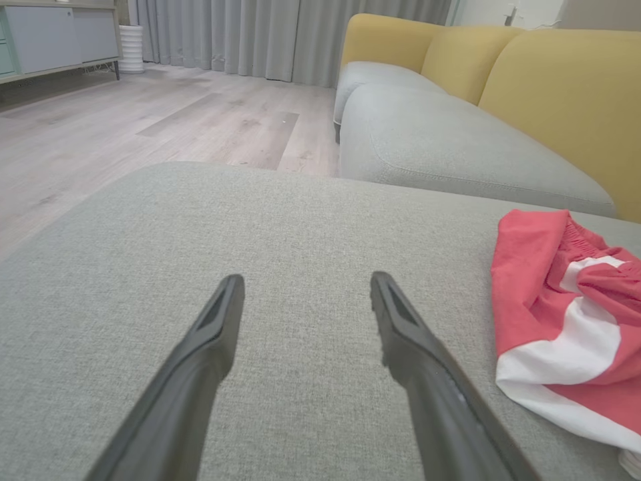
In this image, is point 150,333 over 30 centimetres away from the camera? Return JSON. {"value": false}
the depth at point 246,460? (Unit: cm) A rough figure will do. Return JSON. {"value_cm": 16}
please estimate depth for the garment at 613,321
(Unit: cm) A rough figure will do. Return JSON. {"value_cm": 22}
Can you tell how far point 284,152 is from the camera? (Unit: cm) A rough figure will do. Return JSON. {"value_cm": 164}
Could you estimate how far point 499,327 is from the camera? (Unit: cm) A rough figure will do. Return JSON. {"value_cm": 23}
Report the depth value at point 58,306. (Unit: cm) A rough figure will do. Return JSON. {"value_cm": 22}
